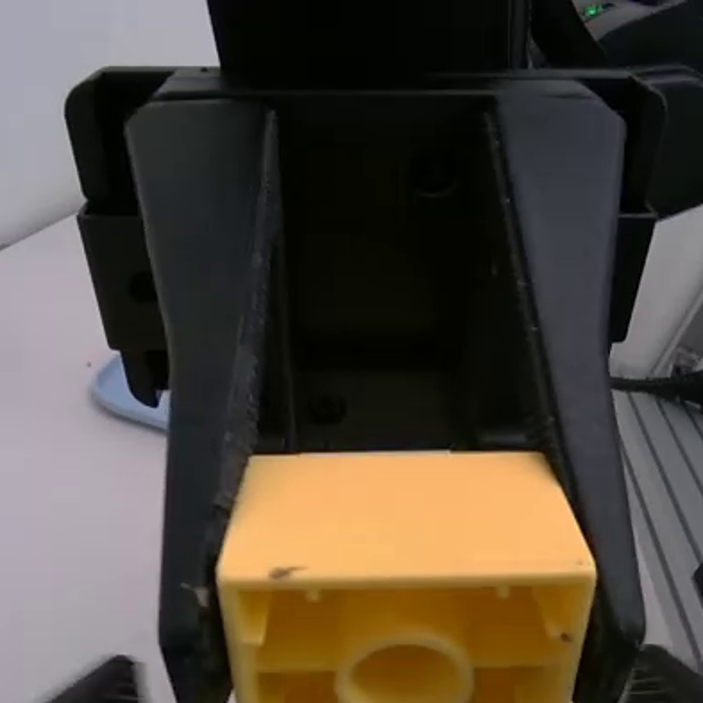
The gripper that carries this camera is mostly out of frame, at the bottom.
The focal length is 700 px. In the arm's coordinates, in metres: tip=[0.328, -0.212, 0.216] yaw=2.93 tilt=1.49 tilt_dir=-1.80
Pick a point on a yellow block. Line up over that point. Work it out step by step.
Yellow block: at (406, 519)
Going straight down, the gripper lands at: (385, 689)
Error right in the picture: about -0.008 m (measured parallel to the ground, though from here the point appears right of the landing spot)
Error up in the picture: about -0.012 m (measured parallel to the ground, though from here the point appears above the landing spot)
Picture right, in the arm's axes = (cos(yaw), sin(yaw)) = (cos(2.93), sin(2.93)) = (-0.978, 0.210)
Picture up, in the arm's axes = (-sin(yaw), cos(yaw)) = (-0.210, -0.978)
Move = error right * picture right + error up * picture up = -0.008 * (-0.978, 0.210) + (-0.012) * (-0.210, -0.978) = (0.010, 0.010) m
New position = tip + move = (0.328, -0.212) + (0.010, 0.010) = (0.338, -0.202) m
Distance to move = sqrt(0.010^2 + 0.010^2) = 0.014 m
Lined up before moving (within 0.02 m)? 0.014 < 0.02, so yes
